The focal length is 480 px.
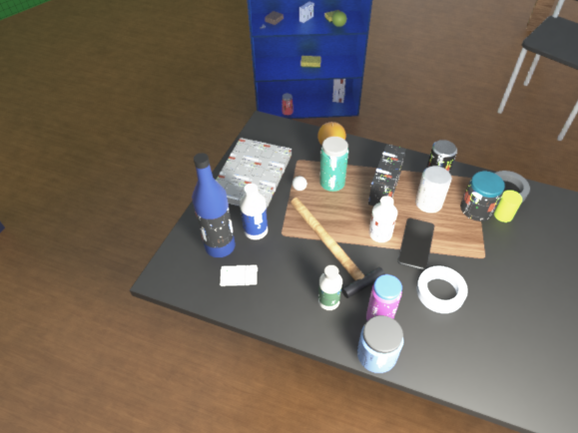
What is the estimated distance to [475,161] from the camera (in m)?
2.630

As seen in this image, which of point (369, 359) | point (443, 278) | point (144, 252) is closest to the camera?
point (369, 359)

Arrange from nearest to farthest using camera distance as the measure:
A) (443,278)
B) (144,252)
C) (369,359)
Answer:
(369,359) < (443,278) < (144,252)

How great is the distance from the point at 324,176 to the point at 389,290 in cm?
43.6

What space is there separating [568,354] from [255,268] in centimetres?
73.6

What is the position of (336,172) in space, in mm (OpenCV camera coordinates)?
(128, -118, 1278)

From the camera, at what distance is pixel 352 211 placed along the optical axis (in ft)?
4.250

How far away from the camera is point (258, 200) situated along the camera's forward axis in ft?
3.781

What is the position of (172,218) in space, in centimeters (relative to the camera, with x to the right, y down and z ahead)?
(-57.1, 1.3, 239.9)

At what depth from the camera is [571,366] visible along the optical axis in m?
1.002

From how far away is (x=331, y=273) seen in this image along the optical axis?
40.16 inches

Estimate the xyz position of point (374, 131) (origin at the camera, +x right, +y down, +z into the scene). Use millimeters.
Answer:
(502, -498, 2801)

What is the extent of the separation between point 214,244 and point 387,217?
16.69 inches

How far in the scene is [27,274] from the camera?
7.236 feet

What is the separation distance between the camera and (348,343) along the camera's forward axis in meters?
1.050

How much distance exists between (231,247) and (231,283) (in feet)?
0.314

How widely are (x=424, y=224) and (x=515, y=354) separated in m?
0.386

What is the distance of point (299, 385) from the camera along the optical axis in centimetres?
184.9

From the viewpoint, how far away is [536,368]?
3.287 feet

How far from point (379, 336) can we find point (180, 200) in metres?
1.729

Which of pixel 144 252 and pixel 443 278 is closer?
pixel 443 278

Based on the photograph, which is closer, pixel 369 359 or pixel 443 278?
pixel 369 359
